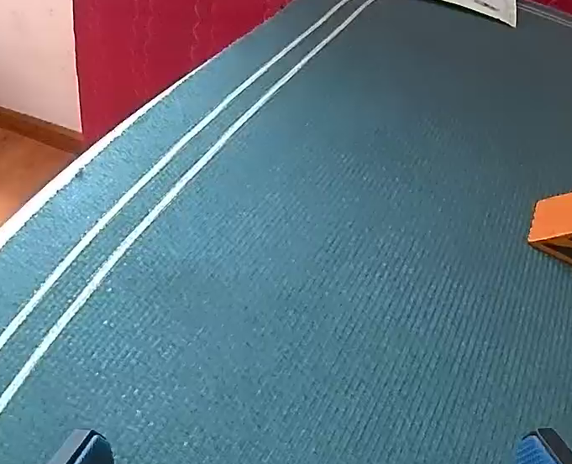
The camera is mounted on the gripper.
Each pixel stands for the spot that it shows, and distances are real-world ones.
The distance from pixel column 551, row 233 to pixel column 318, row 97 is 0.128 m.
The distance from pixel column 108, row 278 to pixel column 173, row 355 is 0.039 m.
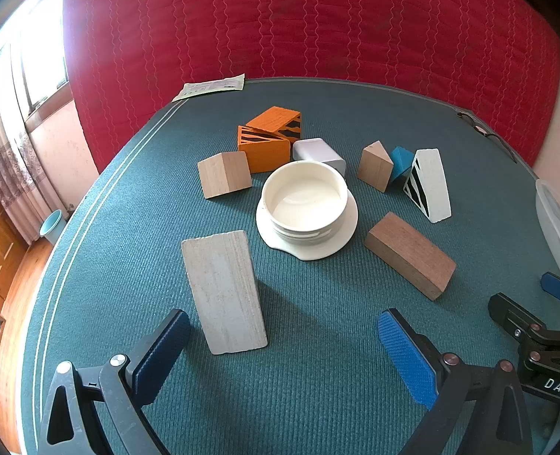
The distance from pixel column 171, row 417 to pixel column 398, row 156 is 0.228 m.
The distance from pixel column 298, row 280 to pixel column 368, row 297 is 0.041 m.
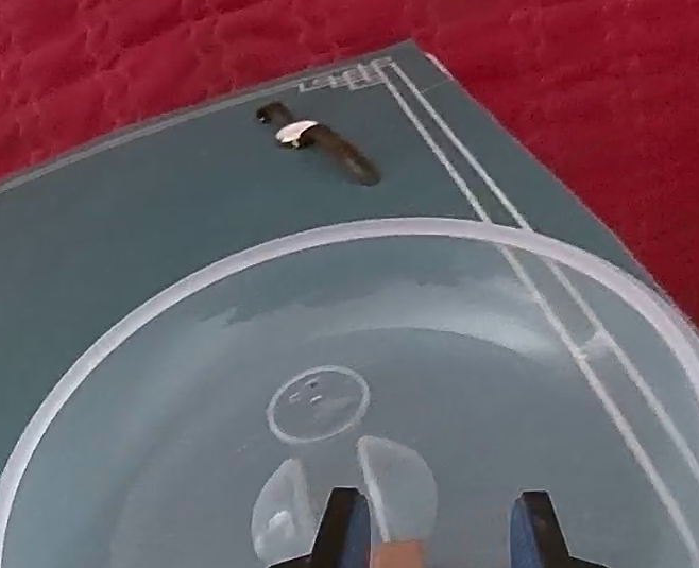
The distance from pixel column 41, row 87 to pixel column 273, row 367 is 0.491 m.
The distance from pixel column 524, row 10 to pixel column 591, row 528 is 0.547 m.
